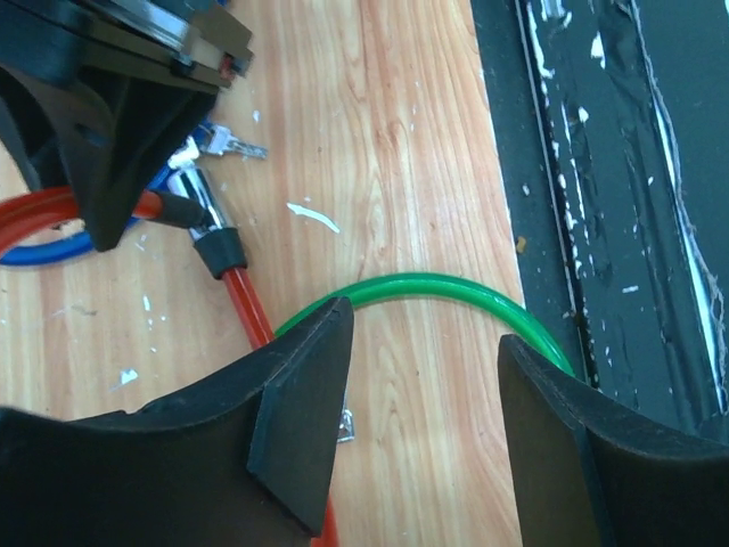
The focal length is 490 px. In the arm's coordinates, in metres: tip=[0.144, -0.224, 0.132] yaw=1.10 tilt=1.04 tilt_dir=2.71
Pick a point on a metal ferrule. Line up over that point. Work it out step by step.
Metal ferrule: pixel (189, 182)
Where the gripper would land: (429, 349)
Gap right in the picture: about -0.131 m
Gap up in the picture: about 0.086 m
Picture right, in the arm's axes = (cos(yaw), sin(yaw)) = (cos(1.10), sin(1.10)) = (0.454, 0.891)
Picture up, in the arm's axes = (-sin(yaw), cos(yaw)) = (-0.891, 0.454)
Move = gap right * picture right + gap up * picture up = -0.131 * (0.454, 0.891) + 0.086 * (-0.891, 0.454) = (-0.136, -0.078) m
Target = tip + move = (0.144, -0.224) + (-0.136, -0.078) = (0.008, -0.302) m
Distance to move = sqrt((-0.136)^2 + (-0.078)^2) = 0.157 m
Lined up before moving (within 0.02 m)? 0.157 >= 0.02, so no
